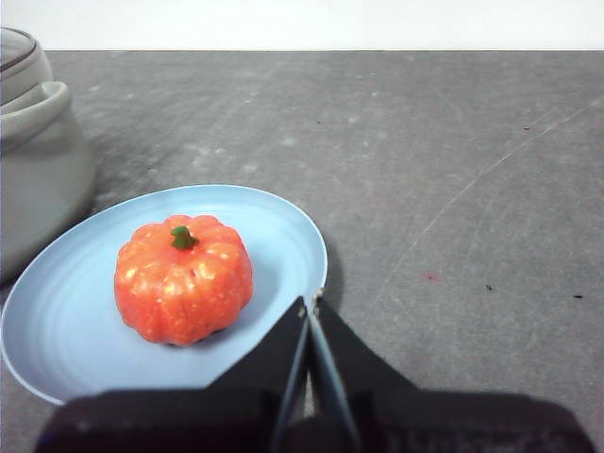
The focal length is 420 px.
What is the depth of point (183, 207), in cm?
35.1
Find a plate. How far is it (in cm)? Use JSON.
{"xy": [57, 320], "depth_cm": 27.2}
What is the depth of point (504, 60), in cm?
62.1
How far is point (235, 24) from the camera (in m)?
0.740
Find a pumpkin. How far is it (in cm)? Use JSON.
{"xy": [183, 278], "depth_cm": 22.6}
